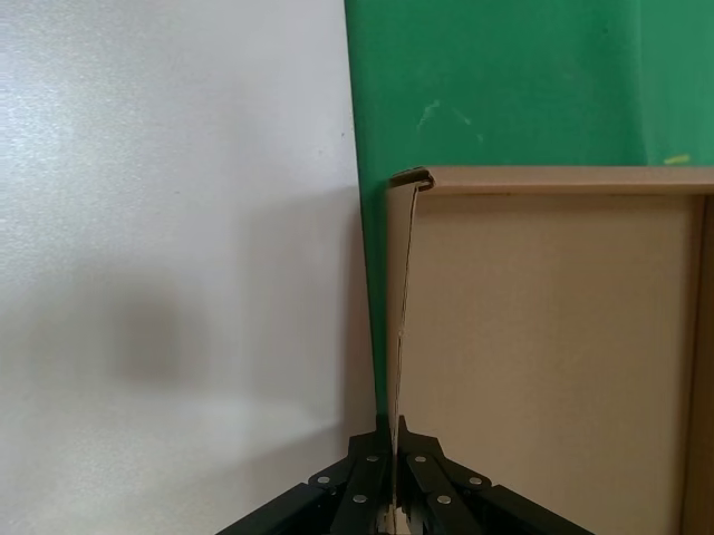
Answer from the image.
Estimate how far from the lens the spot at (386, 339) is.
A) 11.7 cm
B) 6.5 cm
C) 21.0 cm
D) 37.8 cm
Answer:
C) 21.0 cm
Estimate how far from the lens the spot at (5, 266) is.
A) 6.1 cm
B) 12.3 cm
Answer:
B) 12.3 cm
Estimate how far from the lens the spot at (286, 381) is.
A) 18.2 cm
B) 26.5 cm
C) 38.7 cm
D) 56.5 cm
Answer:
A) 18.2 cm
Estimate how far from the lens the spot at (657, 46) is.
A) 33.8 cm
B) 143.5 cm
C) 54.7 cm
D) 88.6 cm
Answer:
A) 33.8 cm
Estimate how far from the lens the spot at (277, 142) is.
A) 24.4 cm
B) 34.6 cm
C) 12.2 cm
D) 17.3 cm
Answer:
D) 17.3 cm
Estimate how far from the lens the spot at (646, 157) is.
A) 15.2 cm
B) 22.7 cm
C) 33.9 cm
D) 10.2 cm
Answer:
C) 33.9 cm
